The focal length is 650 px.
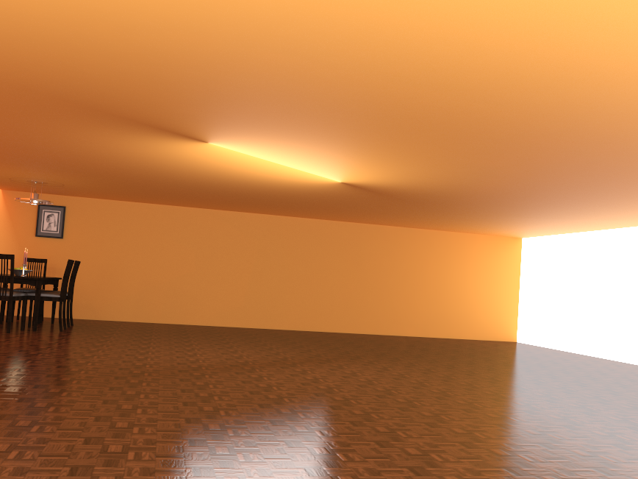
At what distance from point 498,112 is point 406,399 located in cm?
189

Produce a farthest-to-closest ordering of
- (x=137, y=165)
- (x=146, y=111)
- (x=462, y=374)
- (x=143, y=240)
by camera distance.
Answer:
(x=143, y=240) → (x=137, y=165) → (x=462, y=374) → (x=146, y=111)

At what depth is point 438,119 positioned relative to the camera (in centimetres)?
383

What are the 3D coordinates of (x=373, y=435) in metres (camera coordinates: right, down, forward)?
(0.26, 0.94, 3.12)

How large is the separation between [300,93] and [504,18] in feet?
4.47

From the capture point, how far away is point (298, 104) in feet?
12.2

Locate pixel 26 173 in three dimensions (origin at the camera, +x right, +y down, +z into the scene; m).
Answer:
(-3.23, -0.73, 7.23)

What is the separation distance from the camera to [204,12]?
2.53 m

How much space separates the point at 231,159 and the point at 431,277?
5.63 m

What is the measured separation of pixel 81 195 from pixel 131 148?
404 cm

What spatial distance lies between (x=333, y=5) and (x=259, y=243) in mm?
7518

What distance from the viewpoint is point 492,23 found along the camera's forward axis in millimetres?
2439

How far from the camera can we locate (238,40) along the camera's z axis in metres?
2.80

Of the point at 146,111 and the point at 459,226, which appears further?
the point at 459,226

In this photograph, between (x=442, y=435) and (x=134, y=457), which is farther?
(x=442, y=435)

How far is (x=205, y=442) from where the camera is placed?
2.76 meters

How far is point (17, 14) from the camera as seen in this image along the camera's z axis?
105 inches

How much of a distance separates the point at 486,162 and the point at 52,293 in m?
4.92

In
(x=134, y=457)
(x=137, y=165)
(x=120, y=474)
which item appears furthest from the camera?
(x=137, y=165)

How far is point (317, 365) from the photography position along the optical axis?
5718 millimetres

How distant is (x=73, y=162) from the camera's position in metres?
6.26

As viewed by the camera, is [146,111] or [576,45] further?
[146,111]

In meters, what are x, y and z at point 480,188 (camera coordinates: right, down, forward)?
(1.52, -0.48, 6.16)
